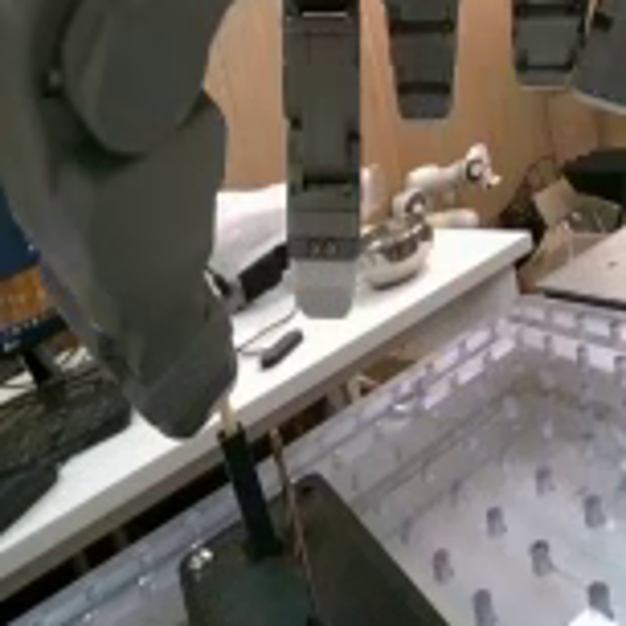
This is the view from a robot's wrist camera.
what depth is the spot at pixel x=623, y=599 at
0.166 m, roughly.
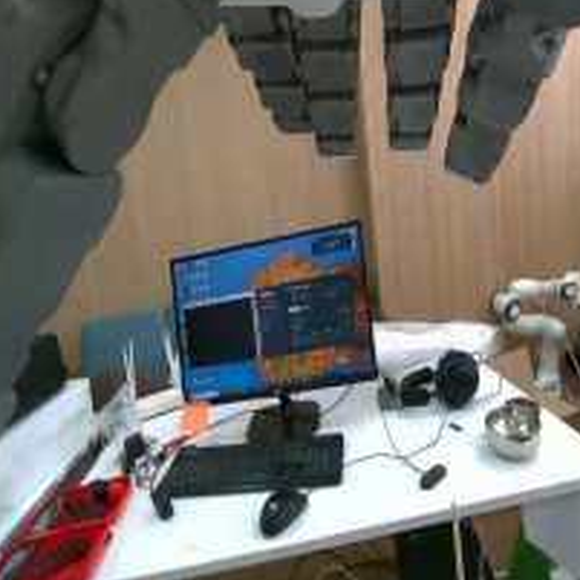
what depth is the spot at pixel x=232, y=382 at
1.106 m, roughly.
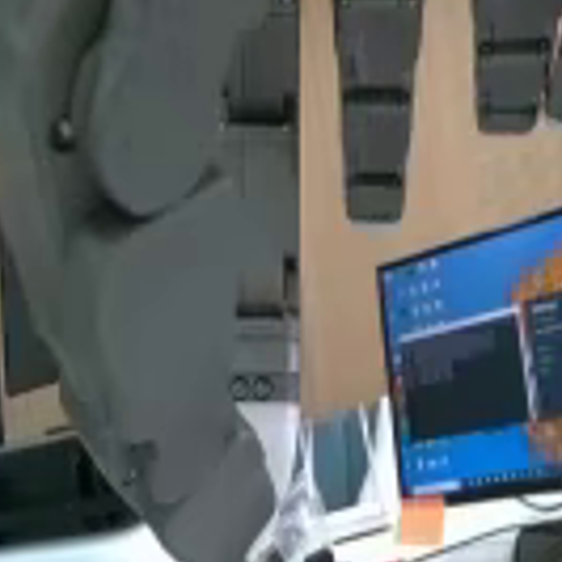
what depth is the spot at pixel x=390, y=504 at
1.240 m, roughly.
